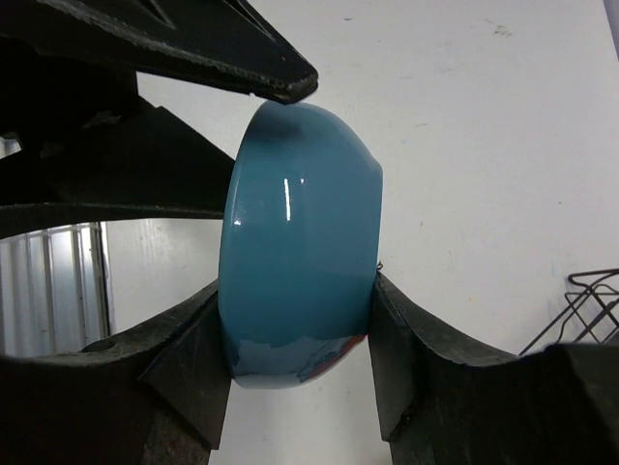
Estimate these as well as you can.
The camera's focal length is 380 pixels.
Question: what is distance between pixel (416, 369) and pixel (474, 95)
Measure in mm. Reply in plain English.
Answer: They're about 505mm apart.

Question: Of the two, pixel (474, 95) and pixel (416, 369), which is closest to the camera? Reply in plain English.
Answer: Pixel (416, 369) is in front.

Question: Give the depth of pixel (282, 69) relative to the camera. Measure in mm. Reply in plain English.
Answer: 95mm or so.

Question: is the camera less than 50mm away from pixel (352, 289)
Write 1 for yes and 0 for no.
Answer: 0

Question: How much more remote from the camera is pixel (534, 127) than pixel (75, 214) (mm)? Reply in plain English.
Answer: 370mm behind.

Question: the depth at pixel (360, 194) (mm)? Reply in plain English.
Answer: I'd estimate 118mm.

